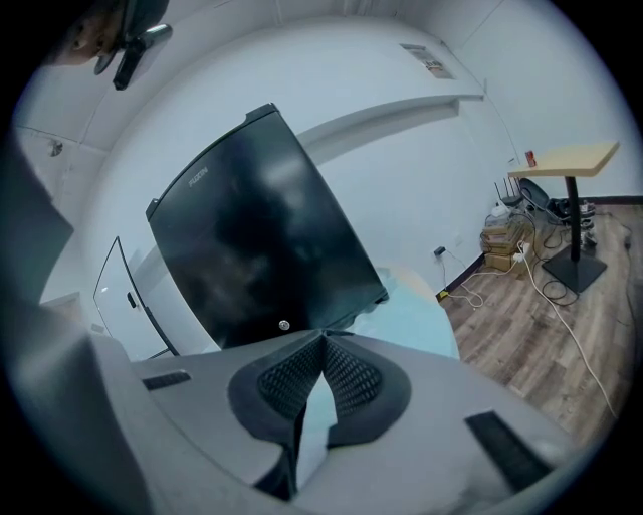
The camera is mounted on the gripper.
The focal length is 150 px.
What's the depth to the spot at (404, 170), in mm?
Around 856 mm.

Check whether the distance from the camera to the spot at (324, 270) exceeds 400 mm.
No

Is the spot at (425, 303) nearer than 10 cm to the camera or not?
No

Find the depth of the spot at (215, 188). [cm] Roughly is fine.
Around 23 cm.

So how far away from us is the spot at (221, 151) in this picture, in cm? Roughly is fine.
I'd say 22 cm.

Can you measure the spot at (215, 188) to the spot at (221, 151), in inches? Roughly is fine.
It's about 3 in.

